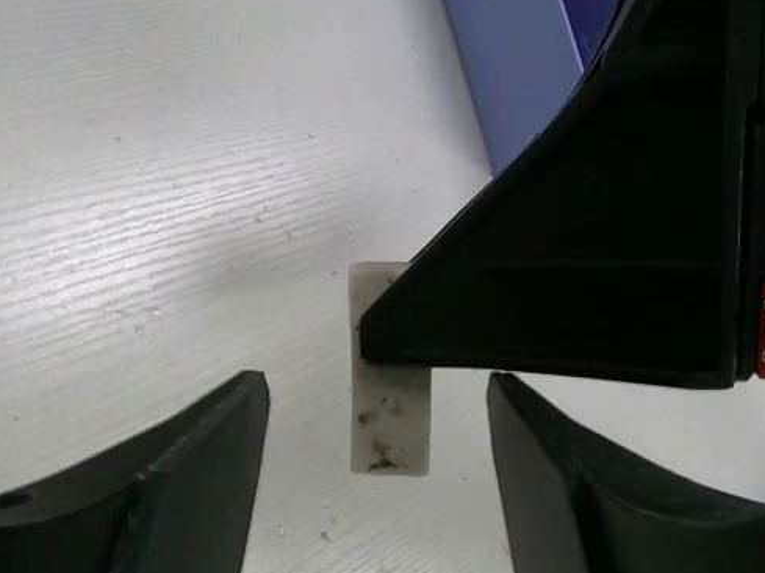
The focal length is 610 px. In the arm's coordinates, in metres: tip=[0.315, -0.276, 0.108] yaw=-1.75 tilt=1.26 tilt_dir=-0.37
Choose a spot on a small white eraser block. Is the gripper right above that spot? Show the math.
Small white eraser block: at (390, 395)
Going straight down, the gripper lands at: (376, 383)
Error right in the picture ≈ 0.004 m
Error up in the picture ≈ -0.002 m
Picture right, in the arm's axes = (cos(yaw), sin(yaw)) = (cos(-1.75), sin(-1.75)) = (-0.178, -0.984)
Picture up, in the arm's axes = (-sin(yaw), cos(yaw)) = (0.984, -0.178)
Move = error right * picture right + error up * picture up = 0.004 * (-0.178, -0.984) + (-0.002) * (0.984, -0.178) = (-0.003, -0.004) m
Target = tip + move = (0.315, -0.276) + (-0.003, -0.004) = (0.312, -0.280) m
Distance to move = sqrt((-0.003)^2 + (-0.004)^2) = 0.005 m
Lined up (within 0.02 m)? 0.005 < 0.02, so yes
